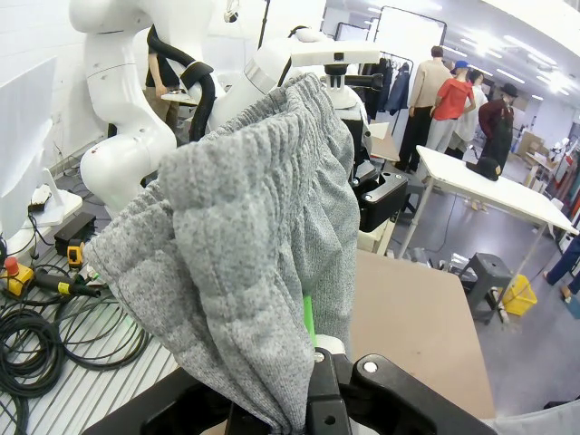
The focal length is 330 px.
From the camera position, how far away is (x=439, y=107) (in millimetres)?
3233

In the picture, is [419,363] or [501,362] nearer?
[419,363]

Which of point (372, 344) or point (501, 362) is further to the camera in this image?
point (501, 362)

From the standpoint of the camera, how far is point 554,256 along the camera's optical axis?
114.66 inches

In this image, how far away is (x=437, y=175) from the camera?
159.5 centimetres

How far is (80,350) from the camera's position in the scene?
0.575 m

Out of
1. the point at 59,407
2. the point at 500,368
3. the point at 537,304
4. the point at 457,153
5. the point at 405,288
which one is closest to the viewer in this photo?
the point at 59,407

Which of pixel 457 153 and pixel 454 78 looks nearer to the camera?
pixel 454 78

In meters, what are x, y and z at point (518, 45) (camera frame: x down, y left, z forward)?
(-2.753, -3.478, 3.577)

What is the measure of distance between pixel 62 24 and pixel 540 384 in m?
4.521

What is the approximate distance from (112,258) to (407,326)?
0.671 metres

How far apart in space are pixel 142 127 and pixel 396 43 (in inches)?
154.73

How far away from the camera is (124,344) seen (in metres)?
0.624

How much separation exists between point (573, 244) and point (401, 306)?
2.700 metres

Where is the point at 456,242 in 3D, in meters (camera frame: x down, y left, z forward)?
(0.145, -1.473, 2.673)

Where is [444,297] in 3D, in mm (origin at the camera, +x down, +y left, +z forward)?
(177, -379, 739)

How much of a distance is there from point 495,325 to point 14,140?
261.1cm

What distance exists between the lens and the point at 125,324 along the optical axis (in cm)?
66.4

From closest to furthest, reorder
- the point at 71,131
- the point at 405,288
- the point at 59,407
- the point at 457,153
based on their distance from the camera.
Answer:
the point at 59,407 → the point at 405,288 → the point at 71,131 → the point at 457,153

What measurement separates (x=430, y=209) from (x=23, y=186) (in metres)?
3.279

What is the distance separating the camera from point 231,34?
2181 millimetres

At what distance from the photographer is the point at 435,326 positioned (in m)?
0.650

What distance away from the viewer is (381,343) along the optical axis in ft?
1.933
